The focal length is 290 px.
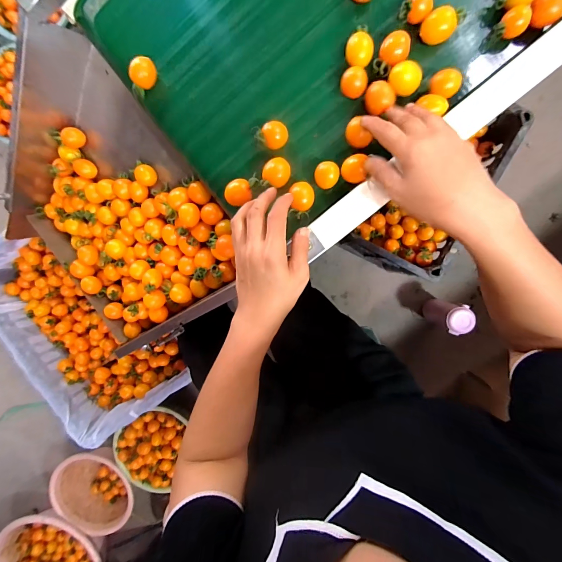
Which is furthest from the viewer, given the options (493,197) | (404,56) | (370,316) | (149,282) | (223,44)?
(370,316)

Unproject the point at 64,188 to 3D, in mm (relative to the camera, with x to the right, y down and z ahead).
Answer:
(-363, -156, 487)

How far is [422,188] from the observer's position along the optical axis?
0.857 feet

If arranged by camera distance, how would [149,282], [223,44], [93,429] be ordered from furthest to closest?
[93,429] > [149,282] > [223,44]

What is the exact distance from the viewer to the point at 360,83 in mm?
324

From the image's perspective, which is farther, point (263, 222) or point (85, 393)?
point (85, 393)

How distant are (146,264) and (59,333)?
40.8 centimetres

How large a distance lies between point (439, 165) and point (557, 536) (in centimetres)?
25.8

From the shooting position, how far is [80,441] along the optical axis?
2.089 feet

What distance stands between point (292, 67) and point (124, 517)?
3.986 feet

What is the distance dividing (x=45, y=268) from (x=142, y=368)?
0.323 meters

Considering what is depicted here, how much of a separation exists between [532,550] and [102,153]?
0.659 m

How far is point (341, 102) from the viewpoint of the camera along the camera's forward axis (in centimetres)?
34.5

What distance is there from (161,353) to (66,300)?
0.897 feet

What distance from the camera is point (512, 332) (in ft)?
1.064

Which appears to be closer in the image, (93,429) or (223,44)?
(223,44)

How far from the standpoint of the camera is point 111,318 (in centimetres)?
51.8

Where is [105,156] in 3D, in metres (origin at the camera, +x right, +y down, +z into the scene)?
(-0.295, -0.210, 0.488)

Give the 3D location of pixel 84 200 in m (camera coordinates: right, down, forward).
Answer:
(-0.326, -0.134, 0.482)

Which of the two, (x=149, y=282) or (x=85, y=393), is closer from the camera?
(x=149, y=282)

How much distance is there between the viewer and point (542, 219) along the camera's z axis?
79.4 cm

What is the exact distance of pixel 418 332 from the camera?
0.857m

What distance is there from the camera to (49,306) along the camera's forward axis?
70.7 cm
